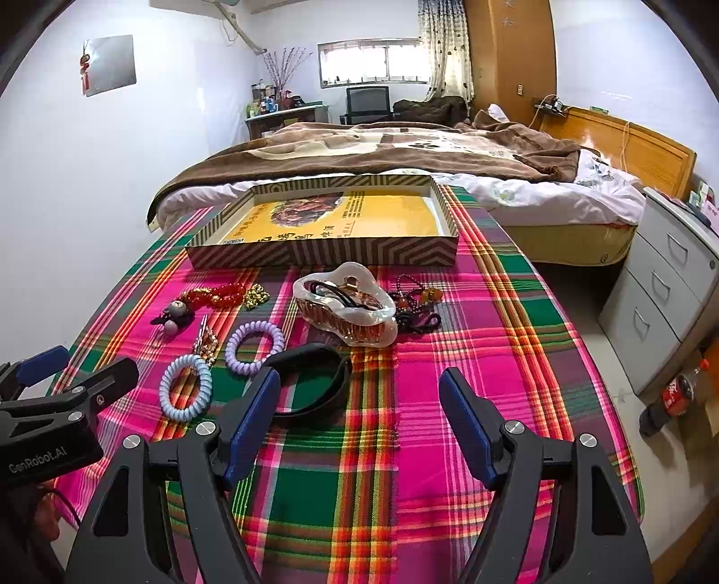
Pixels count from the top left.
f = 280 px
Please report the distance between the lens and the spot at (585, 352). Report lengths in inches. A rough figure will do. 7 inches
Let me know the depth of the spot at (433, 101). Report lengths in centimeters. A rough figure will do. 206 centimeters
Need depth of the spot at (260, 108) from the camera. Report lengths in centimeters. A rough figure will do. 214 centimeters
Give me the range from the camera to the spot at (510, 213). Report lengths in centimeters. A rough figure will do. 66 centimeters
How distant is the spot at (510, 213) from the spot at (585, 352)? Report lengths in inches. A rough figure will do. 24 inches
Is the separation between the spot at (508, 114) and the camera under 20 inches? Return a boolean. false
